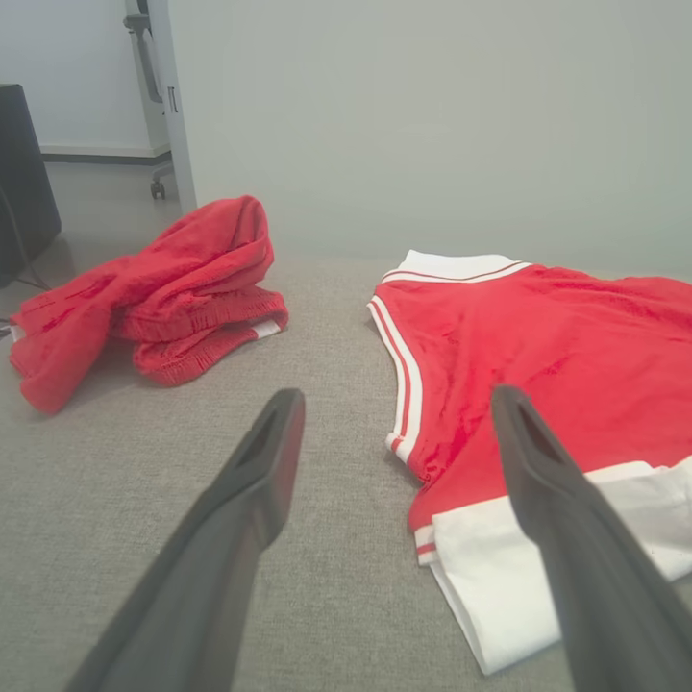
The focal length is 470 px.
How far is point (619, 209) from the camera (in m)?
0.80
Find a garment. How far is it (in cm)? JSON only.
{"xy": [172, 299], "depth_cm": 28.0}
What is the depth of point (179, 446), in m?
0.26
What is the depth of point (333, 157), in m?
0.76
